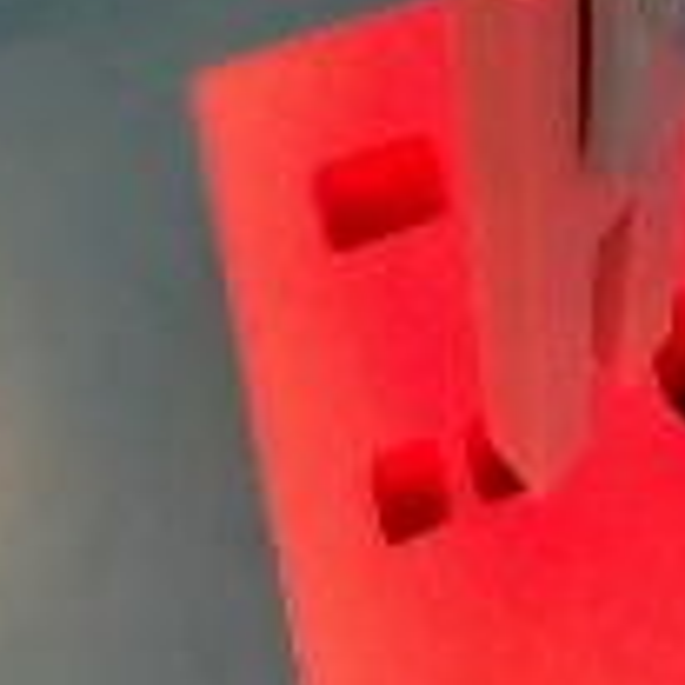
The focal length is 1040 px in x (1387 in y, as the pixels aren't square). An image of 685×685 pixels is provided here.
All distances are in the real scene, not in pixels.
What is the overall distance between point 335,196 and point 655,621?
0.13 meters

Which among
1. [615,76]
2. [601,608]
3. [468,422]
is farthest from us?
[468,422]

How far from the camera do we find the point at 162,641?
31.0cm

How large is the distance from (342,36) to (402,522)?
11.4cm

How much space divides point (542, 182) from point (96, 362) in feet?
0.77

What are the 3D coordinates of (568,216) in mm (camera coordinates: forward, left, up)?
(146, -32, 14)

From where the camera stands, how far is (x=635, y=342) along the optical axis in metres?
0.19

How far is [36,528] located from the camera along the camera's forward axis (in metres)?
0.33

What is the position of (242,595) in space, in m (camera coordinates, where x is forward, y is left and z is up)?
(0.312, 0.028, -0.055)

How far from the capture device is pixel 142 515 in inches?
12.77

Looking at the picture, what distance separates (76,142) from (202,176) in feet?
0.15

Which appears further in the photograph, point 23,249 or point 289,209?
point 23,249

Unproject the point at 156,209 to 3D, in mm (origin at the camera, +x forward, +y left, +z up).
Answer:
(364, 61, 34)

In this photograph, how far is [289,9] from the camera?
392mm

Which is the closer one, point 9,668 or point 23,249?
point 9,668

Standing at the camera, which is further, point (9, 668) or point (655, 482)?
point (9, 668)

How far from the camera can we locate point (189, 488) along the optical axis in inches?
12.84

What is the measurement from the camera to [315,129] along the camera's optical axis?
1.016 ft

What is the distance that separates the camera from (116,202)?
0.37m

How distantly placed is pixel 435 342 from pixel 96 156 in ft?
0.50

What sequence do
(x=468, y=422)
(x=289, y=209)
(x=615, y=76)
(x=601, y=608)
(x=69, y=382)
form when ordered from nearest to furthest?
(x=615, y=76) → (x=601, y=608) → (x=468, y=422) → (x=289, y=209) → (x=69, y=382)

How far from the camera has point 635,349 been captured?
19.0 cm

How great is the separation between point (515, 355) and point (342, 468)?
0.358ft
